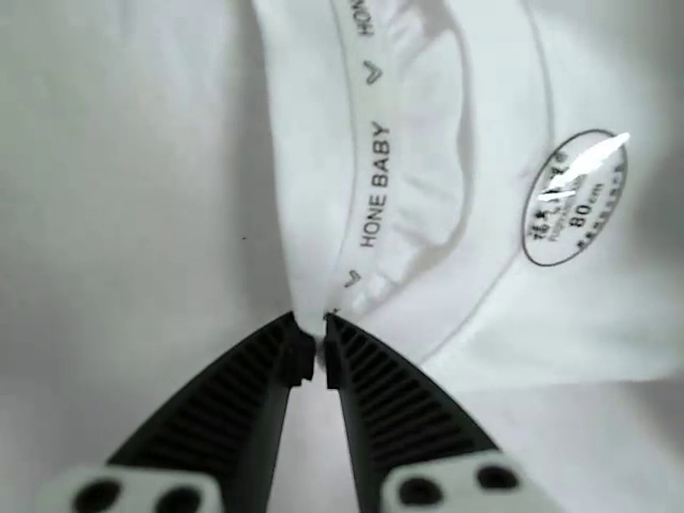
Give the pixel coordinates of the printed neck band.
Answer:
(374,182)

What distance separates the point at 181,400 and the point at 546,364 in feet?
0.34

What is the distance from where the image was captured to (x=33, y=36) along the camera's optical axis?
0.13 metres

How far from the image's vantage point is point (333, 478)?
0.15m

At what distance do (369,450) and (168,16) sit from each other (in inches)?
4.51

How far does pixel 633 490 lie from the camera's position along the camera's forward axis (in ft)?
0.47

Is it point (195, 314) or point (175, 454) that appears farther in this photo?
point (195, 314)

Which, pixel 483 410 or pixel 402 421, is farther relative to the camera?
pixel 483 410

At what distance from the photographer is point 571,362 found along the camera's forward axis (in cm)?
14.3

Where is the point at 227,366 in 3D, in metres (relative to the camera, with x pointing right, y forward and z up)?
(-0.025, 0.105, -0.024)

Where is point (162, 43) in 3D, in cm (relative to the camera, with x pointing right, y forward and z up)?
(-4.6, 12.6, 5.6)

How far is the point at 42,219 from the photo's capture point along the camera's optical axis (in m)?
0.14

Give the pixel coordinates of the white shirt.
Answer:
[470, 246]

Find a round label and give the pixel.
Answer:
[574, 197]

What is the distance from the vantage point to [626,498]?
0.478ft

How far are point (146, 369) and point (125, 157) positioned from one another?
0.211 feet

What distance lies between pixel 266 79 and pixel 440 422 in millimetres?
92

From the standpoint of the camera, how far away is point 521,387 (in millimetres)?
143

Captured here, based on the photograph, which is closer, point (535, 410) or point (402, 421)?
point (402, 421)

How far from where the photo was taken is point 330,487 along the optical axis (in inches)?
6.11
